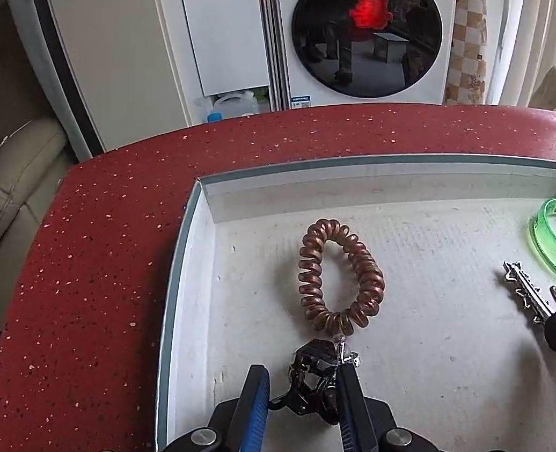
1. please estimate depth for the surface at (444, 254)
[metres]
Approximately 0.166 metres.
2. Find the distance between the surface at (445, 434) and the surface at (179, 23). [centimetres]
Roughly 105.5 centimetres.
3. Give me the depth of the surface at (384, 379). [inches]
That's 4.8 inches.
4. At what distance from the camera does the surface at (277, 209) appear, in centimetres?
It's roughly 20.0 centimetres from the lens.
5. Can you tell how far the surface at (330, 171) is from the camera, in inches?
Maybe 7.3 inches.
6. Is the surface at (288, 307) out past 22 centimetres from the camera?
No
